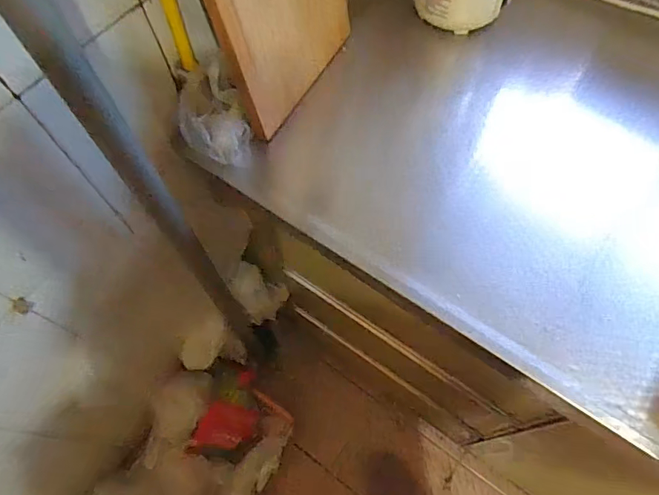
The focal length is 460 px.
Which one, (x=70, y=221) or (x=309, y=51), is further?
(x=309, y=51)

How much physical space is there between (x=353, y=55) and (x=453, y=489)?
0.941 m

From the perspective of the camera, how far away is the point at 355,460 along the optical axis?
1.143 meters

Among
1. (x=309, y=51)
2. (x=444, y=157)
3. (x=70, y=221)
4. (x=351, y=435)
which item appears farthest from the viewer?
(x=351, y=435)

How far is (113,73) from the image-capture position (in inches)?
18.36

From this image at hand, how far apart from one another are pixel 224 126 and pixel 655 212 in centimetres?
98.2

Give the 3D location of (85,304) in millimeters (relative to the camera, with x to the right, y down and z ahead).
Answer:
(-322, 75, 608)

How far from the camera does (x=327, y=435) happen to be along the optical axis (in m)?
1.155

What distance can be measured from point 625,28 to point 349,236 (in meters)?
0.532

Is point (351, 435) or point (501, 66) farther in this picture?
point (351, 435)

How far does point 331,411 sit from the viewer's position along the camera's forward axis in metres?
1.162

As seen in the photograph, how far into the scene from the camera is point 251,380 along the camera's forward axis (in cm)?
97.0

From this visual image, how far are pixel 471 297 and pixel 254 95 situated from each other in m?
0.669

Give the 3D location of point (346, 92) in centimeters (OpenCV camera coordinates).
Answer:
(2.7, -25.1, 75.6)

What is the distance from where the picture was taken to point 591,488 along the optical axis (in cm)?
97.7

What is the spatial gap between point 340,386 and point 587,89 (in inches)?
32.43

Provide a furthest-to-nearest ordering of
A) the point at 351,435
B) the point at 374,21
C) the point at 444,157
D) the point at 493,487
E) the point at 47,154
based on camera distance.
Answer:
the point at 351,435, the point at 493,487, the point at 444,157, the point at 374,21, the point at 47,154

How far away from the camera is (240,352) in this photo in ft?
3.030

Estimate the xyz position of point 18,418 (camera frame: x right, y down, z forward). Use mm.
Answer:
(-464, 254, 683)

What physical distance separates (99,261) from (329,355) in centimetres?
68.5

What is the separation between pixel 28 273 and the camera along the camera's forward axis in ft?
1.723

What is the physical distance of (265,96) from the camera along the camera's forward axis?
53.1cm
